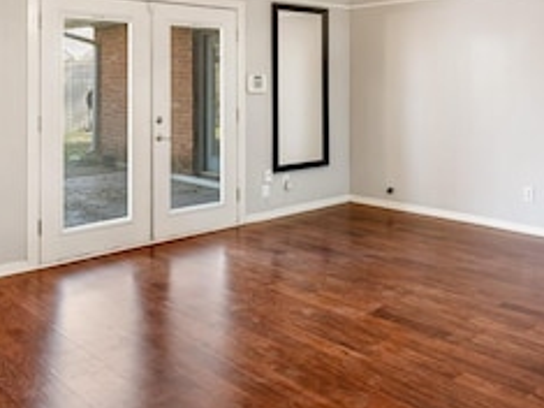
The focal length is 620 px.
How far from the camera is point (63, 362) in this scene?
3.35 m

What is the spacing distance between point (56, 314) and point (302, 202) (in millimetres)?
3264

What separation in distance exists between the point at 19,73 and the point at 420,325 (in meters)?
3.31

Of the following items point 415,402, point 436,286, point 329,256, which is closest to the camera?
point 415,402

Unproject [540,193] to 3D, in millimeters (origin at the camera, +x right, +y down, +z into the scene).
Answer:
(2420, -116, 5495)

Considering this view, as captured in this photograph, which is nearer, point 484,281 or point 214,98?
point 484,281

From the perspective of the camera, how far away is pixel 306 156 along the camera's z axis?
22.1 feet

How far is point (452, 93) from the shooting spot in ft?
19.8

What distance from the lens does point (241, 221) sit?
20.3ft

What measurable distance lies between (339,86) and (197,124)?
195cm

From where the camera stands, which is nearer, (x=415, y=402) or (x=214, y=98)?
(x=415, y=402)

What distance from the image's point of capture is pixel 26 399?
299 centimetres

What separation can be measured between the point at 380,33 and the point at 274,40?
1244 mm

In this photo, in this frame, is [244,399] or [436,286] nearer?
[244,399]

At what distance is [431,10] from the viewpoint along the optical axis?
6038mm

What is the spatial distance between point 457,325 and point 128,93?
3173 millimetres

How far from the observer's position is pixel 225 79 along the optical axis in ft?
19.1

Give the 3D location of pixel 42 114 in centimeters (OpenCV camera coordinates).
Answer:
(-172, -70, 478)

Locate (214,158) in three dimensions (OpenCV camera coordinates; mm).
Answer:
(-531, -461, 5929)

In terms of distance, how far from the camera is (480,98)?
580 centimetres

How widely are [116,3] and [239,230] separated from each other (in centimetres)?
234

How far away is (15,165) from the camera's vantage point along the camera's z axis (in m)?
4.71

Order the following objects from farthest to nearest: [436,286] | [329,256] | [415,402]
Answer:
[329,256] > [436,286] > [415,402]
